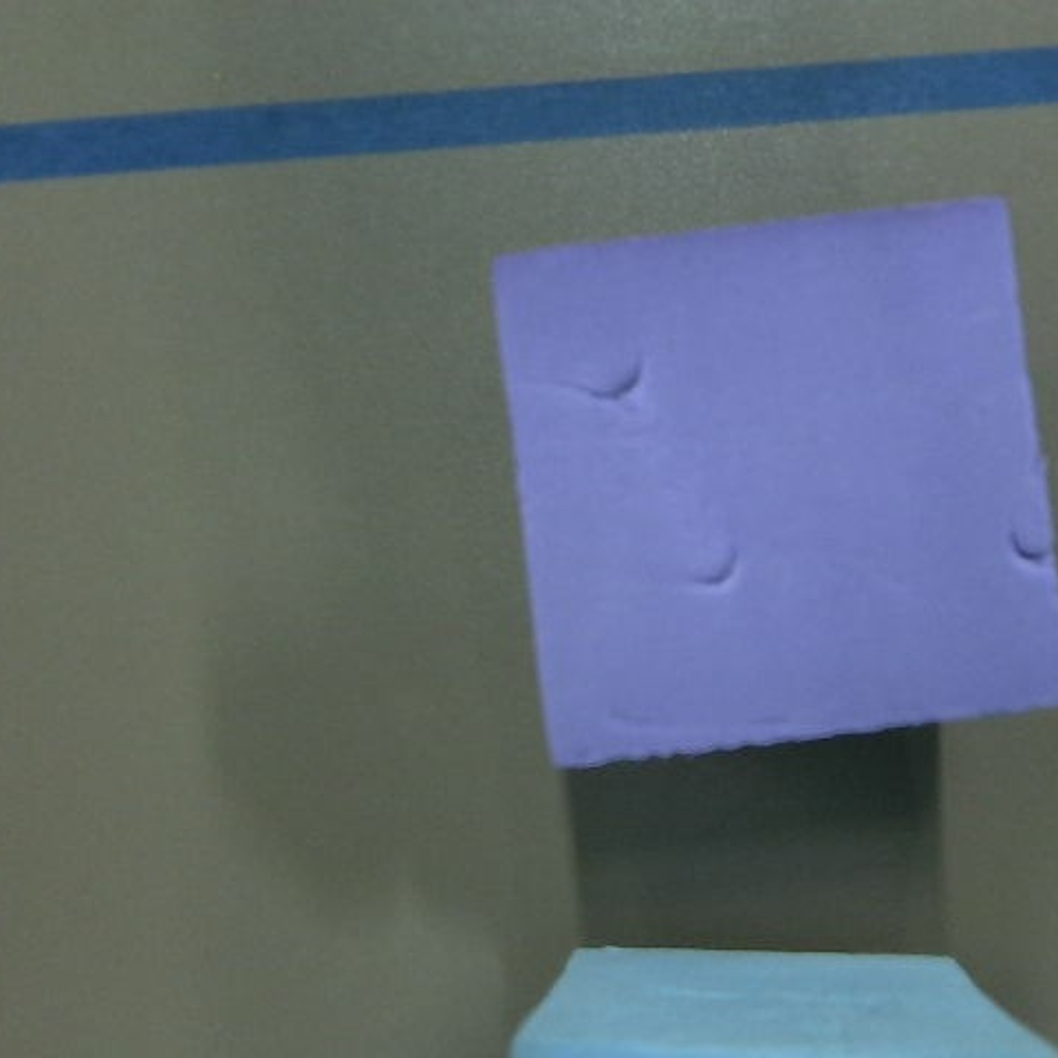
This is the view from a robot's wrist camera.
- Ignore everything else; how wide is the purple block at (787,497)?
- 2.4 in.
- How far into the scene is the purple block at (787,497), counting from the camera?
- 4.7 in.
